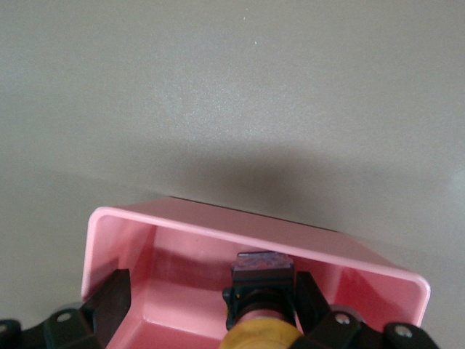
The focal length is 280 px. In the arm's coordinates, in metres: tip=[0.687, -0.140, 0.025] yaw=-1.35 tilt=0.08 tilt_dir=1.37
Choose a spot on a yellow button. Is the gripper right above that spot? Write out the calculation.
Yellow button: pixel (260, 335)
Where the gripper would land: (220, 260)
Offset right in the image ~ 0.025 m
Offset up in the image ~ 0.002 m
Image right, in the arm's axes = (cos(yaw), sin(yaw)) = (cos(-1.35), sin(-1.35)) = (0.219, -0.976)
Image up, in the arm's axes = (-sin(yaw), cos(yaw)) = (0.976, 0.219)
Move = offset right * image right + offset up * image up = 0.025 * (0.219, -0.976) + 0.002 * (0.976, 0.219) = (0.007, -0.024) m
Target = tip + move = (0.687, -0.140) + (0.007, -0.024) = (0.694, -0.164) m
Distance to move = sqrt(0.007**2 + (-0.024)**2) = 0.025 m
Lined up (within 0.02 m)? 0.025 >= 0.02, so no
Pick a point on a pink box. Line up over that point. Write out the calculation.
Pink box: pixel (115, 222)
Where the gripper would land: (220, 260)
Offset right in the image ~ -0.042 m
Offset up in the image ~ 0.040 m
Image right, in the arm's axes = (cos(yaw), sin(yaw)) = (cos(-1.35), sin(-1.35)) = (0.219, -0.976)
Image up, in the arm's axes = (-sin(yaw), cos(yaw)) = (0.976, 0.219)
Move = offset right * image right + offset up * image up = -0.042 * (0.219, -0.976) + 0.040 * (0.976, 0.219) = (0.030, 0.050) m
Target = tip + move = (0.687, -0.140) + (0.030, 0.050) = (0.717, -0.090) m
Distance to move = sqrt(0.030**2 + 0.050**2) = 0.058 m
Lined up already (within 0.02 m)? 0.058 >= 0.02, so no
